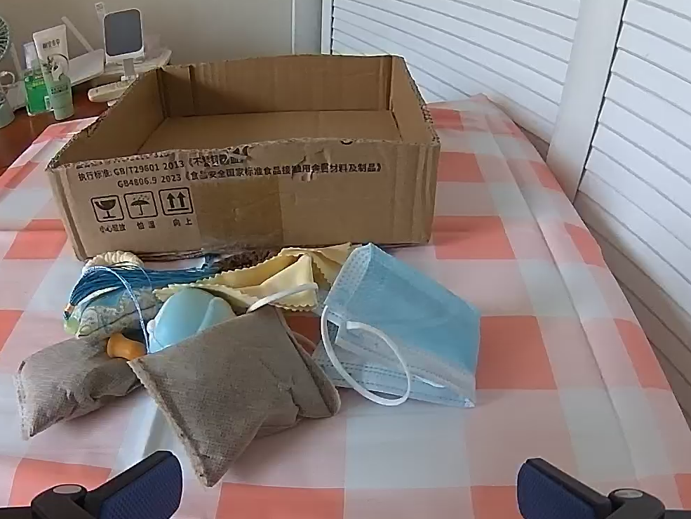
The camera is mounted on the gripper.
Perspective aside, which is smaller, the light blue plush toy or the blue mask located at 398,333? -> light blue plush toy
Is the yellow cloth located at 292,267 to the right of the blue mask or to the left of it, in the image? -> left
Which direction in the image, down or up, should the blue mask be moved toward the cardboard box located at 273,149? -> up
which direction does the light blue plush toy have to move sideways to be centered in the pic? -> right
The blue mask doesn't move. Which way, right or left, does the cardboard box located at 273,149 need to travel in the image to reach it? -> right
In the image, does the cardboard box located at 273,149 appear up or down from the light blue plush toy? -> up
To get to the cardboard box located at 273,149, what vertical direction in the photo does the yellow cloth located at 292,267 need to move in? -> up
